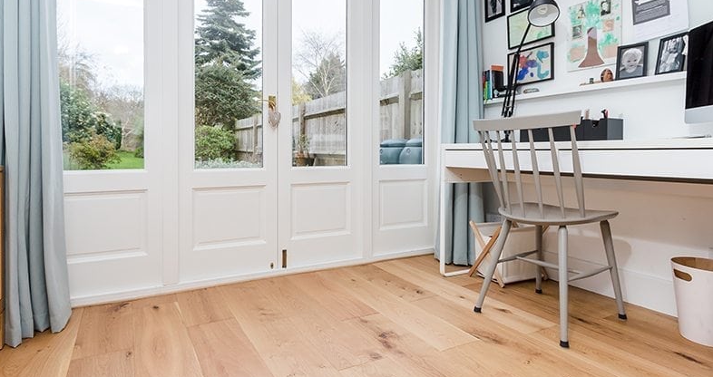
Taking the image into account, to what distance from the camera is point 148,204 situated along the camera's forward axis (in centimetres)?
212

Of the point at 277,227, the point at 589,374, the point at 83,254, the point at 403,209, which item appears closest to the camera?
the point at 589,374

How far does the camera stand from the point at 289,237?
254cm

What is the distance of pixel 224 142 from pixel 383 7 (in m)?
1.36

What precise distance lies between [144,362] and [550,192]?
2.18 meters

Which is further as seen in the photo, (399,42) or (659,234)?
(399,42)

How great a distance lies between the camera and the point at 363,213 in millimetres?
2769

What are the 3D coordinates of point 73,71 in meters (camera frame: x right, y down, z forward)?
(-1.30, -0.54, 1.97)

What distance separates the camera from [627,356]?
5.00 feet

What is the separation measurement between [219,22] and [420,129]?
1446 millimetres

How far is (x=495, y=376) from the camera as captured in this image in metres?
1.38

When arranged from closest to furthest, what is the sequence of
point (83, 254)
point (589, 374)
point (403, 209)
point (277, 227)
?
point (589, 374) → point (83, 254) → point (277, 227) → point (403, 209)

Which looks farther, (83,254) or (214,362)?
(83,254)

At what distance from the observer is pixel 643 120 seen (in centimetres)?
204

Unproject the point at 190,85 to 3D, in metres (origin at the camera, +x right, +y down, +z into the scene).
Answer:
(-0.86, -0.53, 2.21)

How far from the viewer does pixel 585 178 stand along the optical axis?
2.27 meters

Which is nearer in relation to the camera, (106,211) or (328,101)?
(106,211)

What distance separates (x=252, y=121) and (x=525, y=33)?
1594 mm

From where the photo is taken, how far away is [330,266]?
2.66 m

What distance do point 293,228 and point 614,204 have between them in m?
1.71

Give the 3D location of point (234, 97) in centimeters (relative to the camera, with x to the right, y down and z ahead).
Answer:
(-67, -50, 235)

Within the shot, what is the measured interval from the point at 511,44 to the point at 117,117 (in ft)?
7.41

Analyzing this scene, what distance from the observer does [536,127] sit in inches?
65.3
